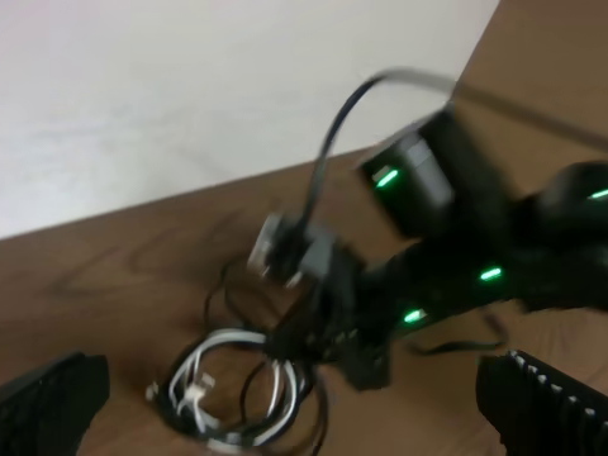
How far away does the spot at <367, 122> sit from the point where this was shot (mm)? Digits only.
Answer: 840
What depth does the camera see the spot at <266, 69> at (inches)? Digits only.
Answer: 23.2
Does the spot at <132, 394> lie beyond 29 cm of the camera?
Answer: yep
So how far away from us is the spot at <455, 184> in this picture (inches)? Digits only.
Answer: 9.2
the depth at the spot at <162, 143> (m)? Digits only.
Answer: 0.566
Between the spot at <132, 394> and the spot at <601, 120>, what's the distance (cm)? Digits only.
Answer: 88.9
